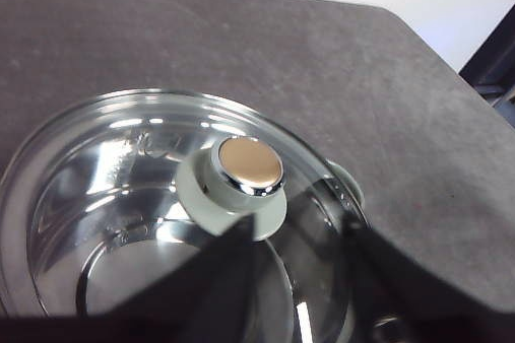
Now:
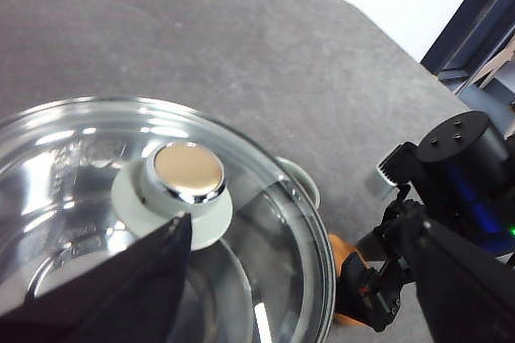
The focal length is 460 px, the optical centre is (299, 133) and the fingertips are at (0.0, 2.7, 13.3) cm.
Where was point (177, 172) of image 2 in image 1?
[240, 164]
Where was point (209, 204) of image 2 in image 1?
[267, 198]
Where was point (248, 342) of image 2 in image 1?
[288, 342]
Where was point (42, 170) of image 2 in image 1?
[108, 154]
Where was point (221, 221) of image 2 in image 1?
[277, 216]
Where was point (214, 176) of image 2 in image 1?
[273, 170]
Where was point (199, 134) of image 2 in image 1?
[252, 132]
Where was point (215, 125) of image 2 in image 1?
[268, 124]
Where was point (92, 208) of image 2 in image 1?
[146, 196]
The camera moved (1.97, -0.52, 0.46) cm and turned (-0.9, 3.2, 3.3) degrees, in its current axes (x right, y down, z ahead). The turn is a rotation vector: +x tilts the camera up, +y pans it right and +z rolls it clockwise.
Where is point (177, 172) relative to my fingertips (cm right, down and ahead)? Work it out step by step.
Match in image 1: (240, 164)
Lens distortion: small
Corrected for the turn = (240, 164) rotated by (0.9, -3.2, -3.3) degrees = (215, 161)
Shift in x = 215 − 177 = 38 px
Pixels from centre = 215 − 299 = -84 px
Depth = (focal length × move right − pixels from centre × move ahead) / shift = (460 × 1.97 − (-84) × 0.46) / 38 = (906.2 − (-38.64)) / 38 = 944.84 / 38 = 24.9 cm
Right of the camera = (x − centre x) × depth / focal length = (177 − 299) × 24.9 / 460 = -6.6 cm
Down from the camera = (y − centre y) × depth / focal length = (172 − 133) × 24.9 / 460 = 2.1 cm
From the fingertips = (right, down, depth) − fingertips = (-6.6, 2.1, 24.9) − (0.0, 2.7, 13.3) = (-6.6, -0.6, 11.6) cm
If I closed now, would that point be between the fingertips? no
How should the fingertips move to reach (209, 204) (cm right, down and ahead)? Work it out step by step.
Match in image 1: (267, 198)
Lens distortion: small
Corrected for the turn = (267, 198) rotated by (0.9, -3.2, -3.3) degrees = (245, 193)
Shift in x = 245 − 209 = 36 px
Pixels from centre = 245 − 299 = -54 px
Depth = (focal length × move right − pixels from centre × move ahead) / shift = (460 × 1.97 − (-54) × 0.46) / 36 = (906.2 − (-24.84)) / 36 = 931.04 / 36 = 25.9 cm
Right of the camera = (x − centre x) × depth / focal length = (209 − 299) × 25.9 / 460 = -5.1 cm
Down from the camera = (y − centre y) × depth / focal length = (204 − 133) × 25.9 / 460 = 4.0 cm
From the fingertips = (right, down, depth) − fingertips = (-5.1, 4.0, 25.9) − (0.0, 2.7, 13.3) = (-5.1, 1.3, 12.6) cm
If I closed now, would that point be between the fingertips? no
